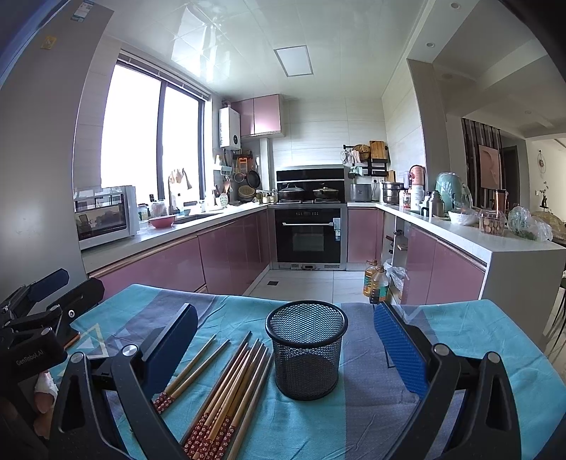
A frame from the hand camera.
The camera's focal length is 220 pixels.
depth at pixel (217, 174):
2.40 m
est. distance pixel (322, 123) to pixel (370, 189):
1.15 m
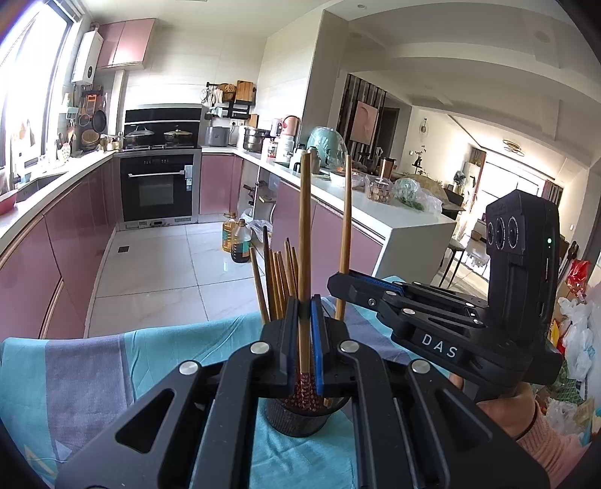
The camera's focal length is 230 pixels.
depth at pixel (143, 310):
1.11 m
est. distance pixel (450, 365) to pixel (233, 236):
1.79 m
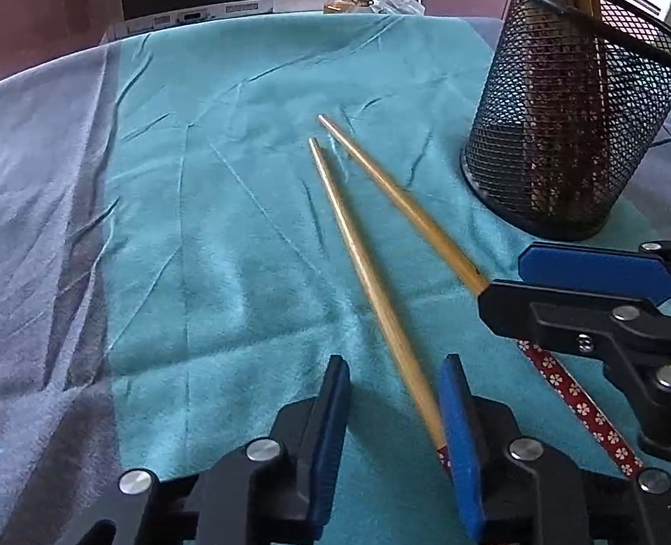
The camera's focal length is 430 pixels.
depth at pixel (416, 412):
0.12 m
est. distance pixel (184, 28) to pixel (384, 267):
0.22 m
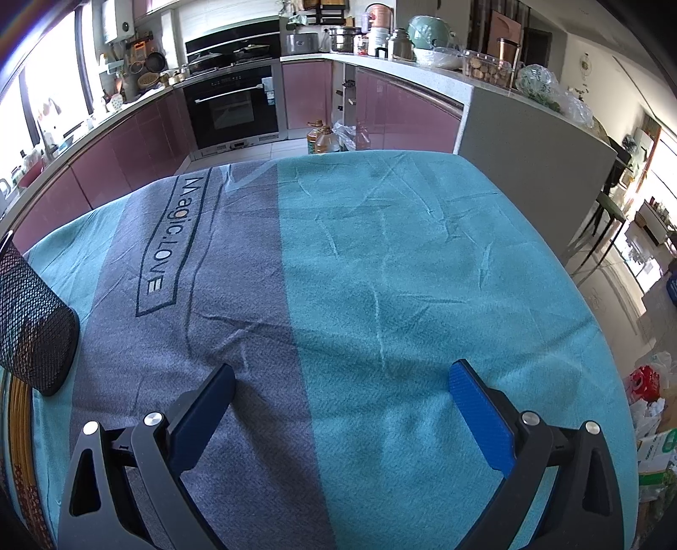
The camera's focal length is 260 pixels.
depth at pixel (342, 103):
1.34 m
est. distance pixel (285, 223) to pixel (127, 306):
0.12 m
